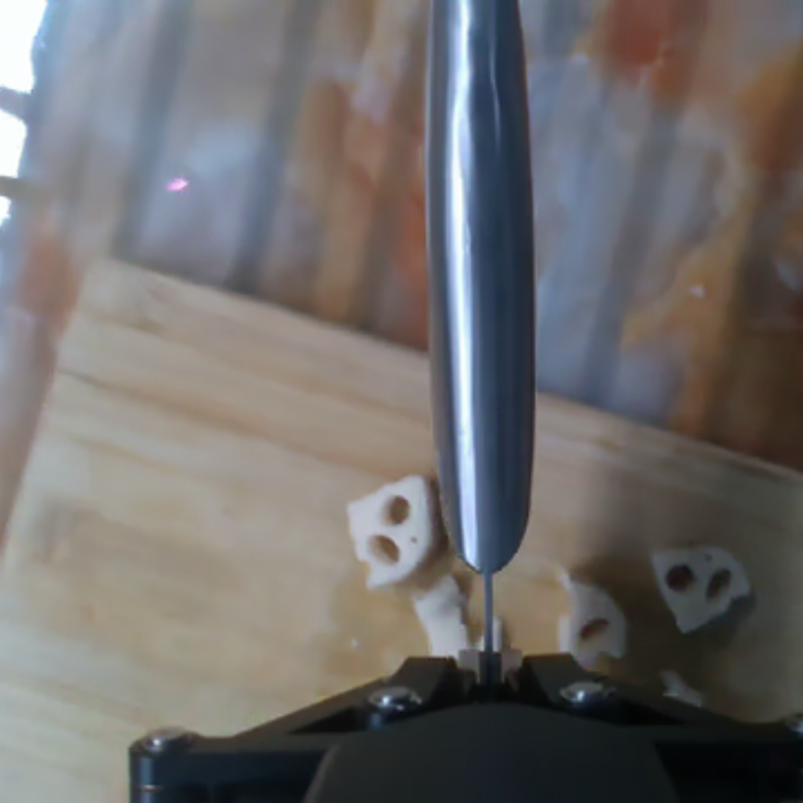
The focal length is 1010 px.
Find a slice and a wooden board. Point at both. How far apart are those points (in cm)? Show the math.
Slice: at (703, 581), depth ~ 31.0 cm
Wooden board: at (186, 612), depth ~ 31.9 cm
Gap across the image ~ 16.2 cm
Depth gap = 31.9 - 31.0 = 0.9 cm
Total distance = sqrt(gap across the image**2 + depth gap**2) = sqrt(16.2**2 + 0.9**2) = 16.2 cm
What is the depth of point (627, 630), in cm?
31.5
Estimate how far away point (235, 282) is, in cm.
32.8
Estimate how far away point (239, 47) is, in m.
0.323
